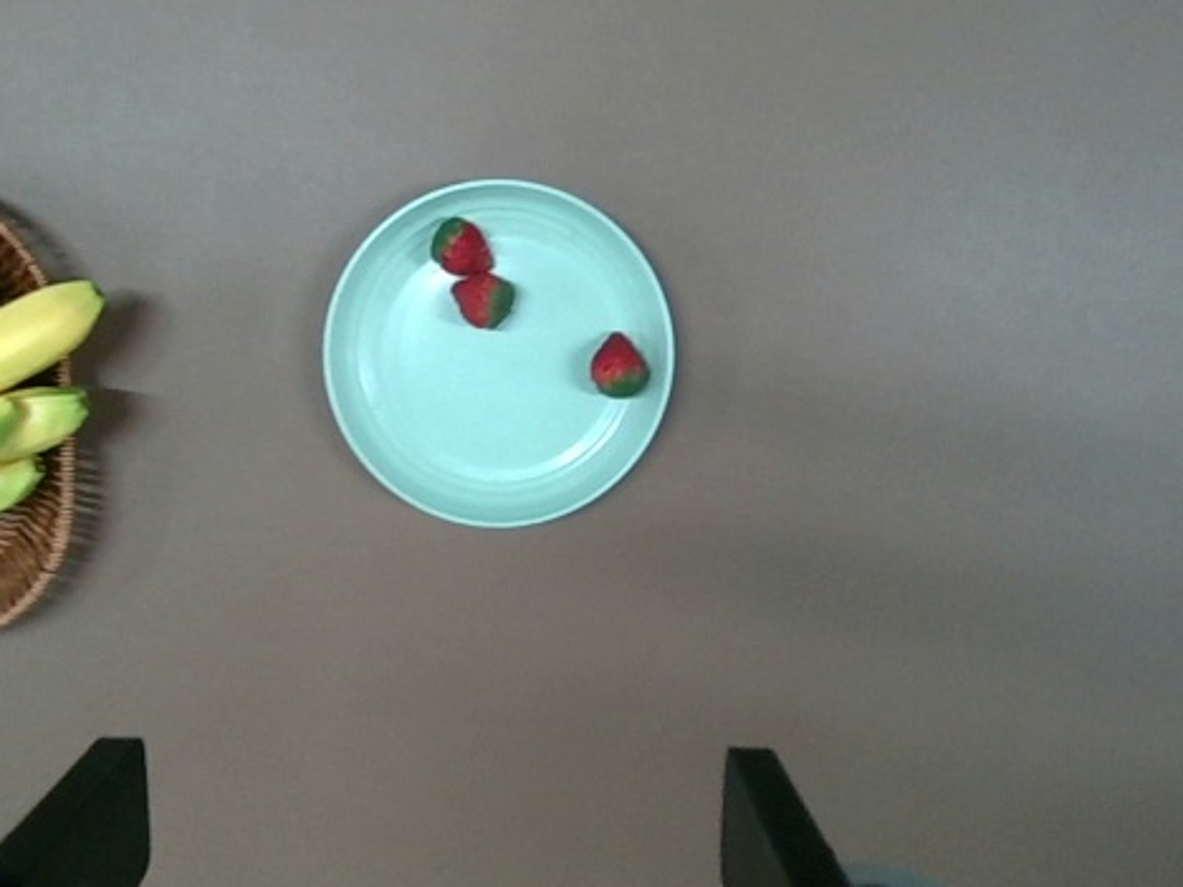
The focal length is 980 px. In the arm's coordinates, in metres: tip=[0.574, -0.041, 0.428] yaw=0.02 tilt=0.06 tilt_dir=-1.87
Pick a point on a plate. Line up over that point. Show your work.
Plate: at (491, 435)
Where the gripper would land: (493, 437)
Error right in the image ≈ -0.002 m
Error up in the image ≈ 0.001 m
Image right, in the arm's axes = (cos(yaw), sin(yaw)) = (cos(0.02), sin(0.02)) = (1.000, 0.020)
Image up, in the arm's axes = (-sin(yaw), cos(yaw)) = (-0.020, 1.000)
Move = error right × image right + error up × image up = -0.002 × (1.000, 0.020) + 0.001 × (-0.020, 1.000) = (-0.002, 0.001) m
Target = tip + move = (0.574, -0.041) + (-0.002, 0.001) = (0.572, -0.040) m
Length of the move = √((-0.002)² + 0.001²) = 0.002 m
Lined up before the move (within 0.02 m)? 0.002 < 0.02, so yes
